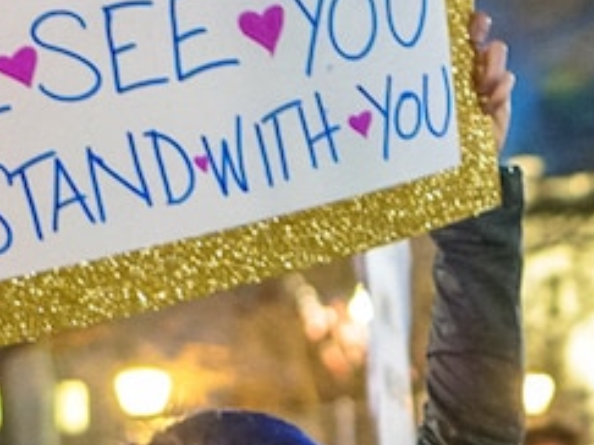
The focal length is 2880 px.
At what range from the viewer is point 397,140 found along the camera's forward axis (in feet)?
11.0

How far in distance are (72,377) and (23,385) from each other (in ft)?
18.9

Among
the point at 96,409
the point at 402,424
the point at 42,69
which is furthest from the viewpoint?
the point at 96,409

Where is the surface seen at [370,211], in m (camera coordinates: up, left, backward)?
(0.01, -0.09, -3.34)

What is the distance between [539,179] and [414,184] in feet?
131

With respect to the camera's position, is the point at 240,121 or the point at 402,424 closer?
the point at 240,121

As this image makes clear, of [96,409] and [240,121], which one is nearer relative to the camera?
[240,121]

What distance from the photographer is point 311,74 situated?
330 cm

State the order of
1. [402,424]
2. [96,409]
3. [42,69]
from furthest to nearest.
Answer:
[96,409] > [402,424] > [42,69]

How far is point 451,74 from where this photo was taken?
3.43 m

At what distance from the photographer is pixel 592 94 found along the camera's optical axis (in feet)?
128

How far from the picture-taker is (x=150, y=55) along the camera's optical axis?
3.22 m

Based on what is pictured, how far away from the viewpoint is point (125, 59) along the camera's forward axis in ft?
10.5

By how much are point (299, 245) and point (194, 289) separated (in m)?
0.15

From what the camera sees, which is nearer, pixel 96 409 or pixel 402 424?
pixel 402 424

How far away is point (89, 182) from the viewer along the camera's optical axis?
3146 millimetres

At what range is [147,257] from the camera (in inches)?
126

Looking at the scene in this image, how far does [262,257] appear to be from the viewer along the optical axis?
3283mm

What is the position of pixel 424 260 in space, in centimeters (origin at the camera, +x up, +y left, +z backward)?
(-16, -54, -1230)

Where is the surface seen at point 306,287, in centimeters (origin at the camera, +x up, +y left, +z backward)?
(-61, -9, -2698)

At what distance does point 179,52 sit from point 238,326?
32.8 meters

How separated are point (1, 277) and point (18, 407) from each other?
127 feet

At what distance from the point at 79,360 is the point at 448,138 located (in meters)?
43.5
